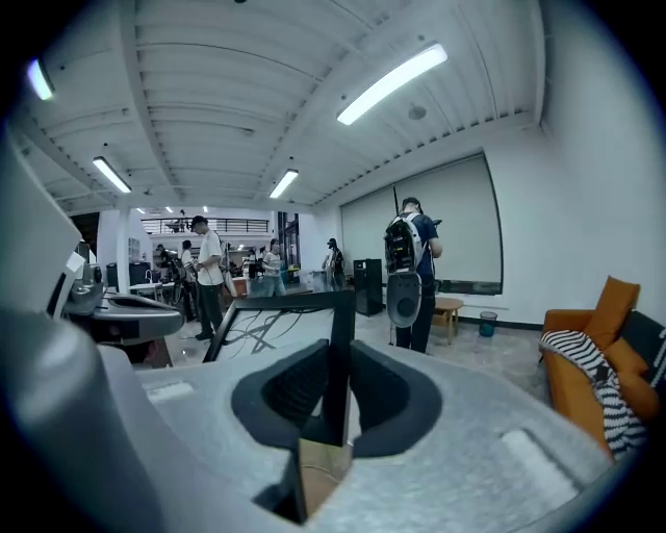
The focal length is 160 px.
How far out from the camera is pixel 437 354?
1.47 metres

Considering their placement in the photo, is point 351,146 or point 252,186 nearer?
point 351,146

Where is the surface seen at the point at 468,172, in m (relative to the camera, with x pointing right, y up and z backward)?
(2.189, 1.526, -1.916)

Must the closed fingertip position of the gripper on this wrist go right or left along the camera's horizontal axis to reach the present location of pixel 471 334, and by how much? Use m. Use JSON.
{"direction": "right", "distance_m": 1.890}

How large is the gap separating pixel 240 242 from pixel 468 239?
6820 millimetres

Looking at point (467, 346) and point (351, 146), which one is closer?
point (467, 346)

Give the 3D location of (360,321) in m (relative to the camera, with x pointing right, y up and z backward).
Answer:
(0.443, -1.009, -2.715)

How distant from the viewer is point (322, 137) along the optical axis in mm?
2047

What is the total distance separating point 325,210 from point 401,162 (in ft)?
8.81

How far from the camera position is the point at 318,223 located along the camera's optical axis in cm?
510.3

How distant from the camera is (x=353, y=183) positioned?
145.64 inches

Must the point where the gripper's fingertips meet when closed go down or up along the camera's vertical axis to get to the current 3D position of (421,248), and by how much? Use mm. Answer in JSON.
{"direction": "up", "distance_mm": 190}

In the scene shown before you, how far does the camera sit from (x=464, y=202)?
206.8cm

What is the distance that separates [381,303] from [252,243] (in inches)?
206.37

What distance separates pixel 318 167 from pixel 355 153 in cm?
79.0

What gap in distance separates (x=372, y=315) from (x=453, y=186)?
277.0 cm

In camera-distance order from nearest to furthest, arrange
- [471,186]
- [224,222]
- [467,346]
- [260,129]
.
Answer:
1. [467,346]
2. [260,129]
3. [471,186]
4. [224,222]

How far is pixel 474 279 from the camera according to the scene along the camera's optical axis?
2063 millimetres

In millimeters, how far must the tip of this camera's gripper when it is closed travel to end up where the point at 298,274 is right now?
6244

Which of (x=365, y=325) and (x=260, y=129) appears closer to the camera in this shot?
(x=260, y=129)

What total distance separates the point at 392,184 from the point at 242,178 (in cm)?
327.0

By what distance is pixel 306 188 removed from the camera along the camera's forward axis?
388.3cm

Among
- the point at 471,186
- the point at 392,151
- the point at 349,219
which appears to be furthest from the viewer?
the point at 349,219

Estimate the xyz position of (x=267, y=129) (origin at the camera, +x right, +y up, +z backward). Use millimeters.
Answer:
(-958, 1913, -1724)

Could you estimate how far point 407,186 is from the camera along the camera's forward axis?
286.6 cm

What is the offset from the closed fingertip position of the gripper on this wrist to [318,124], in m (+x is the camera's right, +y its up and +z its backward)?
(-0.226, 1.994, -1.644)

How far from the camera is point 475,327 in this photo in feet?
6.02
